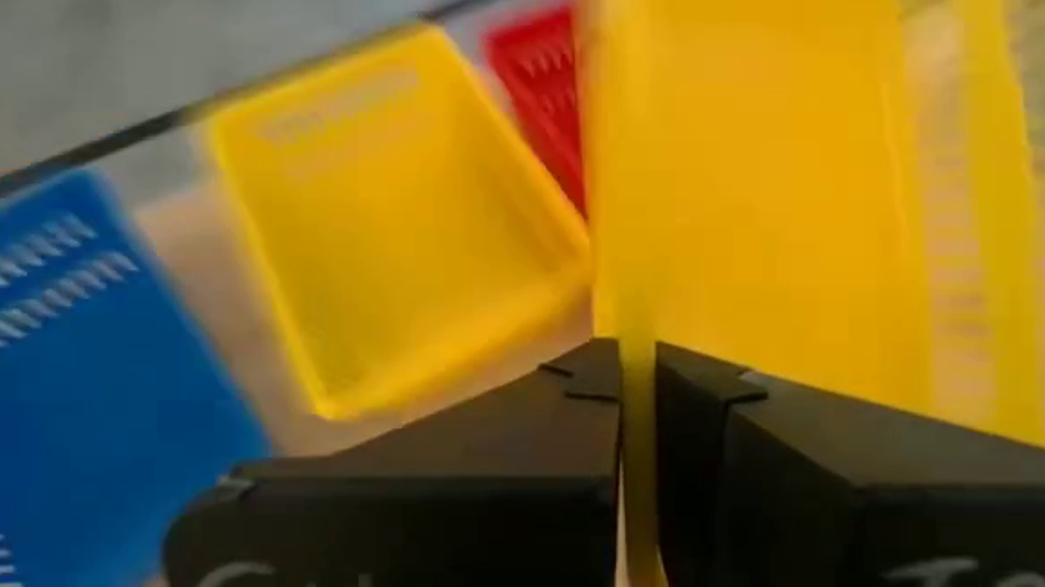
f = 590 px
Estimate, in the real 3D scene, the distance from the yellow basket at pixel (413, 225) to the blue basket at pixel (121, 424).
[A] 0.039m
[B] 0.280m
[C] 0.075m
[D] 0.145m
D
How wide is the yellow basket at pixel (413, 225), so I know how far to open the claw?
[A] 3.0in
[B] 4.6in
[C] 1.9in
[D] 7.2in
B
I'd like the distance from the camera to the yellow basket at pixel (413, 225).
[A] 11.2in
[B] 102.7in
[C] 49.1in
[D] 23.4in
A
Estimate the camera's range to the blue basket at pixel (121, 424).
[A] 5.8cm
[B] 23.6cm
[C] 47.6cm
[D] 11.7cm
B
